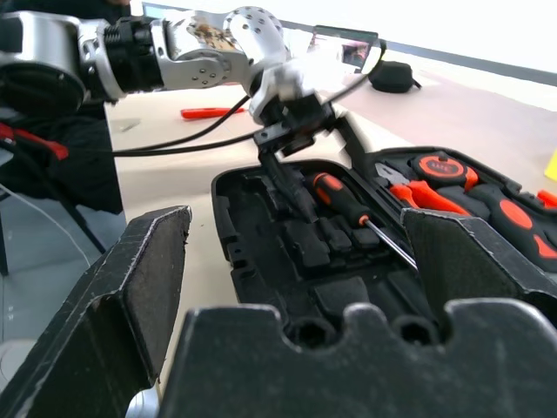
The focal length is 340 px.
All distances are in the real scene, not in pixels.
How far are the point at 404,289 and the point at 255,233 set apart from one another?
12.1cm

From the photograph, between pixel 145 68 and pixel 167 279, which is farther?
pixel 145 68

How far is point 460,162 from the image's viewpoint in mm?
382

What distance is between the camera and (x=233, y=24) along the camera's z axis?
302 mm

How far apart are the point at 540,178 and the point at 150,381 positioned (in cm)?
49.9

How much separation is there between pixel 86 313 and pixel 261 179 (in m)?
0.288

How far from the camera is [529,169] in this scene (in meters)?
0.440

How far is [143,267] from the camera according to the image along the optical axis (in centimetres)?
6.6

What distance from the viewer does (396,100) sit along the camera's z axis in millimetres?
667

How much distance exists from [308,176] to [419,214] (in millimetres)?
269

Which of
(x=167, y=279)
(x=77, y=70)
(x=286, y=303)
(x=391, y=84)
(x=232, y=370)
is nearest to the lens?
(x=232, y=370)

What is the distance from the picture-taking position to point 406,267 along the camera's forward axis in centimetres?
25.3

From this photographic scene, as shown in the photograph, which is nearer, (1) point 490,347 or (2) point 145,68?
(1) point 490,347

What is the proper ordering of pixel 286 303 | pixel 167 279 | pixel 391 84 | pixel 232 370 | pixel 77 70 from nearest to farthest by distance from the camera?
1. pixel 232 370
2. pixel 167 279
3. pixel 286 303
4. pixel 77 70
5. pixel 391 84

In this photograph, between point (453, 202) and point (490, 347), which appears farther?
point (453, 202)

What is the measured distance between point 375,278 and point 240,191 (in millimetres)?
154

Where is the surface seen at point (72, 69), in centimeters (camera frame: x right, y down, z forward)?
(-16.4, -10.9, 27.6)

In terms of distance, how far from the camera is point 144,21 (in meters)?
0.296

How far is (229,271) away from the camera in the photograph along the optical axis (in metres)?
0.266

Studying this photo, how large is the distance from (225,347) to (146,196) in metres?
0.327

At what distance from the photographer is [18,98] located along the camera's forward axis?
0.889ft

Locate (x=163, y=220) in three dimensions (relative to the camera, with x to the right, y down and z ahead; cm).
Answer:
(-2.7, 0.4, 8.1)

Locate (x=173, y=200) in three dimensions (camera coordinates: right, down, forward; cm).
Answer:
(-10.2, -0.4, 34.2)
